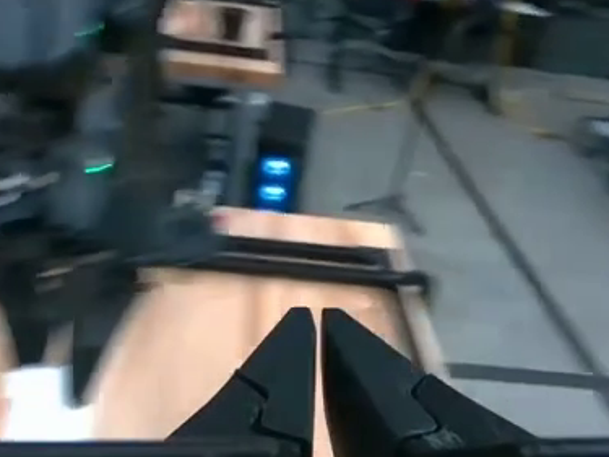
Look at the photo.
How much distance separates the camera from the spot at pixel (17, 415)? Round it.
33 centimetres
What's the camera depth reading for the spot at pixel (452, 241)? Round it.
271 centimetres
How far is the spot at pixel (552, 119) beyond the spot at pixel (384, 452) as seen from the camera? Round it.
459 centimetres
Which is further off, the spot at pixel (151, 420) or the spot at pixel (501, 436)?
the spot at pixel (151, 420)
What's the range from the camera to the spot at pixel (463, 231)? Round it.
281 centimetres
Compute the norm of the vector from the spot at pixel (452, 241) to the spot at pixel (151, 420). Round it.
235 centimetres
